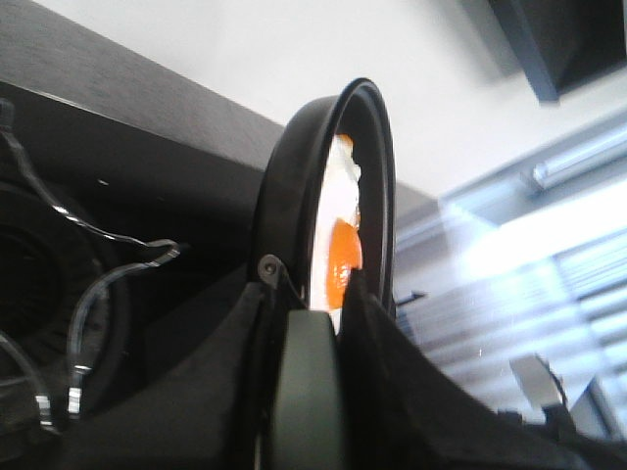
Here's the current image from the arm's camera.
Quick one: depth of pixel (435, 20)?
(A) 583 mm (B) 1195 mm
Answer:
A
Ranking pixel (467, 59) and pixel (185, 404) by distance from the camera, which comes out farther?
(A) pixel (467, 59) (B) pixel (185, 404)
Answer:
A
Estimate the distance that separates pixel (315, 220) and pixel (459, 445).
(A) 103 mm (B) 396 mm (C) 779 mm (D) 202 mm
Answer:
A
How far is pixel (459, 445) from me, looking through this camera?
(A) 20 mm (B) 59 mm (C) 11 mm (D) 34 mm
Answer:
B
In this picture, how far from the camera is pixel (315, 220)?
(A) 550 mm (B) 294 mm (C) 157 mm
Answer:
C
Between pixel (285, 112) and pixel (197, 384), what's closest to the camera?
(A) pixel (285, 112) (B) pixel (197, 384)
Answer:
B
